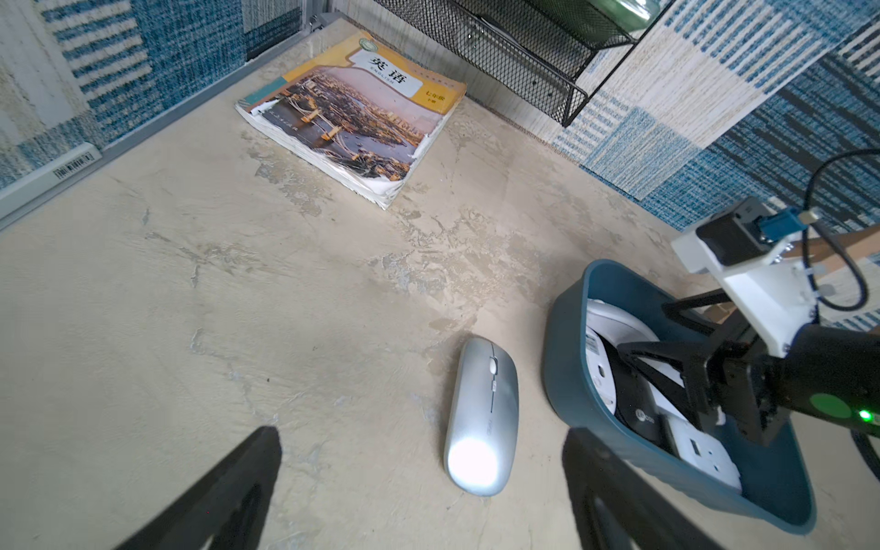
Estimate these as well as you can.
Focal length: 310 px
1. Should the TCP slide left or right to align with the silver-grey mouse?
right
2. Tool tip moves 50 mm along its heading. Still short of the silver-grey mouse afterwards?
yes
